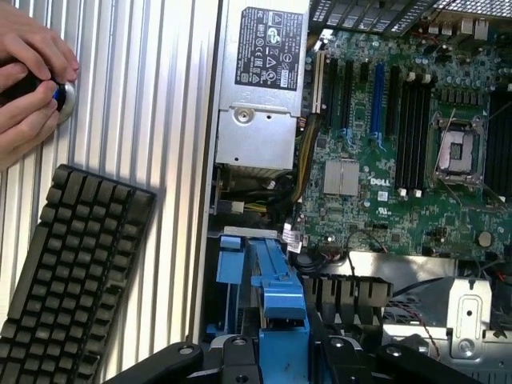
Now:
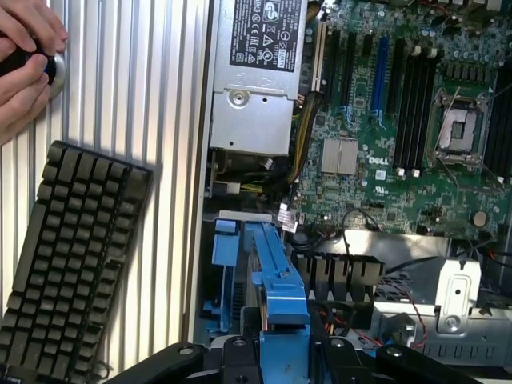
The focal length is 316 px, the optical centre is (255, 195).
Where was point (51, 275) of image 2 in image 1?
[49, 301]
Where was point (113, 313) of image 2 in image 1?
[111, 341]
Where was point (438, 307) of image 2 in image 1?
[450, 330]
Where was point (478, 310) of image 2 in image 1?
[492, 332]
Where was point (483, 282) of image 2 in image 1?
[494, 305]
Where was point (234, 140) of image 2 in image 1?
[239, 156]
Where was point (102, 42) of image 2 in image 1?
[110, 71]
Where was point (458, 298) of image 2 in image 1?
[469, 319]
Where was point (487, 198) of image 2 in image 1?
[490, 218]
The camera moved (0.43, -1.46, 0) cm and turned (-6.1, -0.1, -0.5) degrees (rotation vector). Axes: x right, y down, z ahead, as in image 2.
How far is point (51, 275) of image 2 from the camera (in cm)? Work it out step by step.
Match in image 1: (49, 301)
Lens distortion: small
With the camera's turn undone = (49, 301) rotated by (6.1, 0.1, 0.5) degrees = (55, 263)
Disparity in y = 263 - 275 = -12 px
Pixels from centre = 263 - 195 = 68 px
Depth = (focal length · move down - pixels from centre · move ahead) / disparity = (316 · (-1.46) - 68 · 0) / (-12) = (-461.36 - 0) / (-12) = -461.36 / (-12) = 38.4 cm
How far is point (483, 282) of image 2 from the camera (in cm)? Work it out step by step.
Match in image 1: (494, 305)
Lens distortion: small
With the camera's turn undone = (494, 305) rotated by (6.1, 0.1, 0.5) degrees = (487, 271)
Disparity in y = 271 - 282 = -11 px
Pixels from centre = 271 - 195 = 76 px
Depth = (focal length · move down - pixels from centre · move ahead) / disparity = (316 · (-1.46) - 76 · 0) / (-11) = (-461.36 - 0) / (-11) = -461.36 / (-11) = 41.9 cm
